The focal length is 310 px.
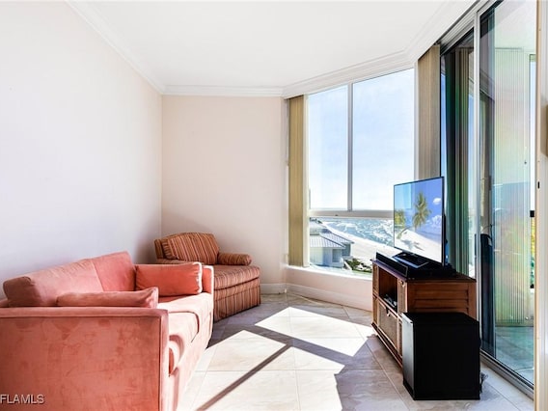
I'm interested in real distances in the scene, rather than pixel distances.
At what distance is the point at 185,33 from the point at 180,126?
1634mm

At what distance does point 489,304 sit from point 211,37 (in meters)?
3.29

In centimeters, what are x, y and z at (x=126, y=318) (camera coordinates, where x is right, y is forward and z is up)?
(-70, 153, -54)

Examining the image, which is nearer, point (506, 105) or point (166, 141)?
point (506, 105)

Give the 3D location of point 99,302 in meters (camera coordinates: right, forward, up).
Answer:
(-0.90, 1.66, -0.50)

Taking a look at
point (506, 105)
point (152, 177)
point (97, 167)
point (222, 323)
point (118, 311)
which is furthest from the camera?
point (152, 177)

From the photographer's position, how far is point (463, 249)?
260 cm

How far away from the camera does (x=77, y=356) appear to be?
4.94 ft

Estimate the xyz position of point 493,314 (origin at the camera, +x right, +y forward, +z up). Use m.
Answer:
(1.62, 2.25, -0.80)

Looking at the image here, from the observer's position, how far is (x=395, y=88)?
3.54 m

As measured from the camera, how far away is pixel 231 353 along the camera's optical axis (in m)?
2.60

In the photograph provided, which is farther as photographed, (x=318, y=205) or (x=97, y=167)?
(x=318, y=205)

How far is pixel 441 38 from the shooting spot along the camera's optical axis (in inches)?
112

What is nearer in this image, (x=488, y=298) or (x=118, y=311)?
(x=118, y=311)

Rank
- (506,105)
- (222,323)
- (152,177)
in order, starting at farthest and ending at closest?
(152,177) > (222,323) > (506,105)

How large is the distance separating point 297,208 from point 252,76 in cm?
181

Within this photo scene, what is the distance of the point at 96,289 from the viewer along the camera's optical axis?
2.11 m

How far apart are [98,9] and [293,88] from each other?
2364 mm

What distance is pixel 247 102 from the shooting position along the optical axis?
440cm

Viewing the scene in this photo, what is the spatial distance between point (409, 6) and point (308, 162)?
219 cm

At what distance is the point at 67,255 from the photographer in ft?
7.89

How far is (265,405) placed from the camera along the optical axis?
1923mm

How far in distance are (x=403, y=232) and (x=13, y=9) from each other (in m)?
3.11
